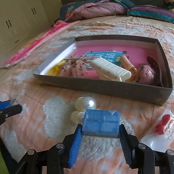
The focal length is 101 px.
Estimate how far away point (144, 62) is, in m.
0.216
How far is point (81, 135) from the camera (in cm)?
10.8
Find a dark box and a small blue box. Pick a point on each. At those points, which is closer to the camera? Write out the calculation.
Dark box: at (159, 94), depth ≈ 13.2 cm
Small blue box: at (101, 123), depth ≈ 10.5 cm
Compare the depths: 10.5 < 13.2
Closer: small blue box
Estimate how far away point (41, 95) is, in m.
0.213
